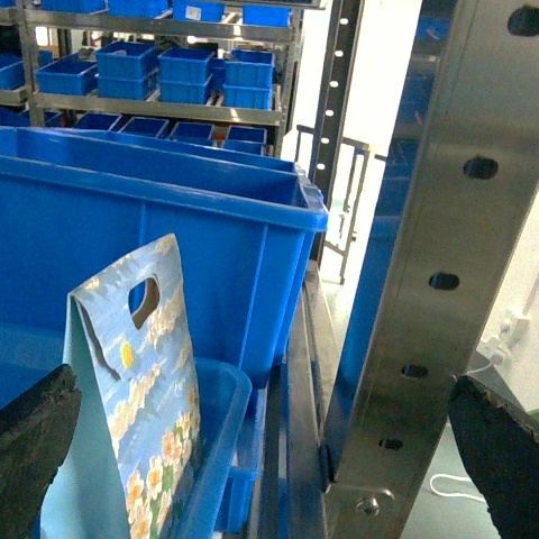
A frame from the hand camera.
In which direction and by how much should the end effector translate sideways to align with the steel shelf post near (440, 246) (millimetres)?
82 millimetres to the right

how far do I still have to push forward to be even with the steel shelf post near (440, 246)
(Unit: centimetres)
9.7 centimetres

